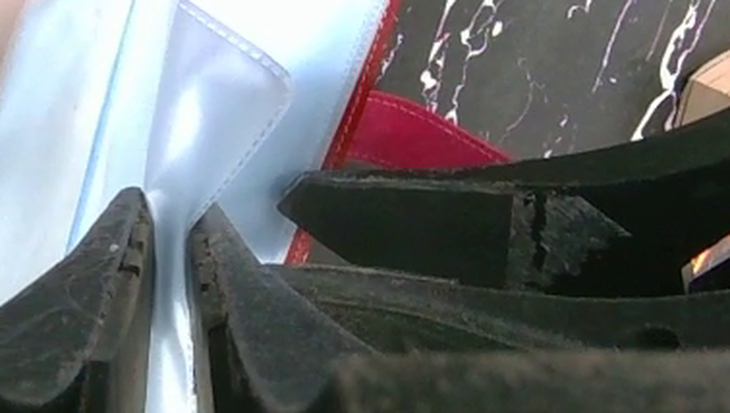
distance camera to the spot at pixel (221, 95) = 0.18 meters.
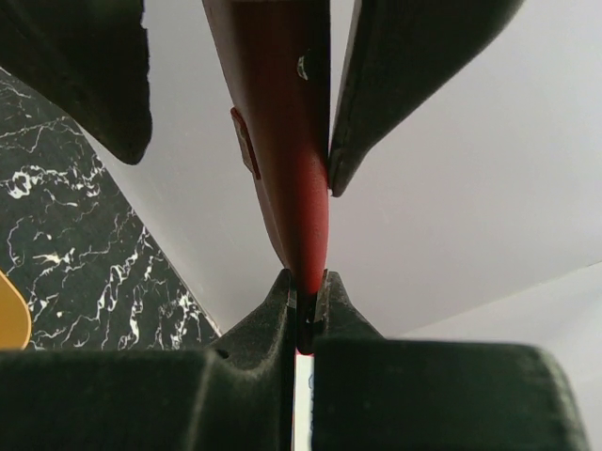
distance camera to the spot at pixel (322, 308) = 0.10 meters.
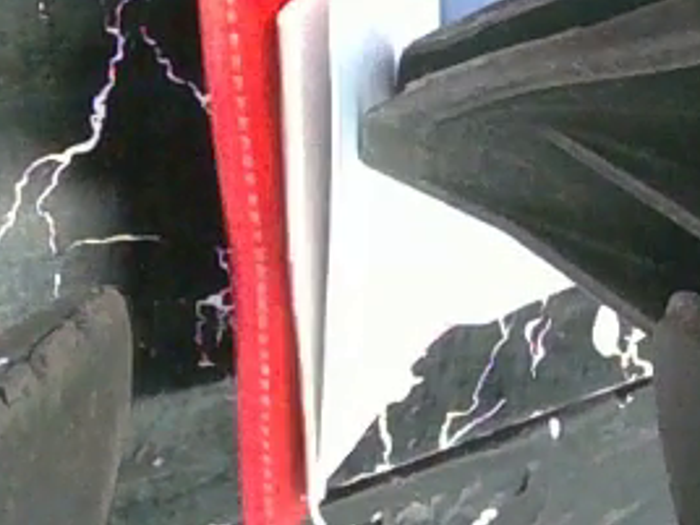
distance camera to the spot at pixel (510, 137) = 0.17 meters.
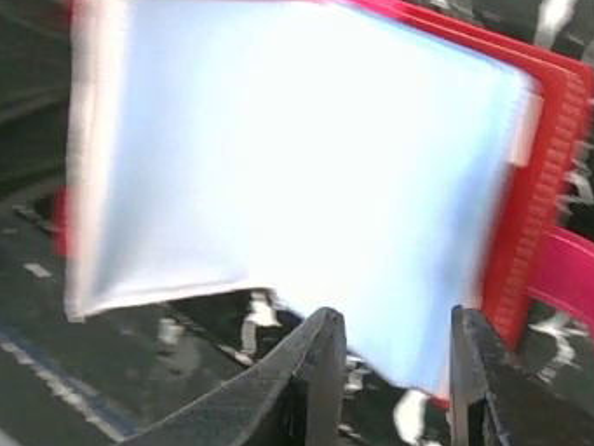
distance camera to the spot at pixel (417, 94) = 0.19 meters.
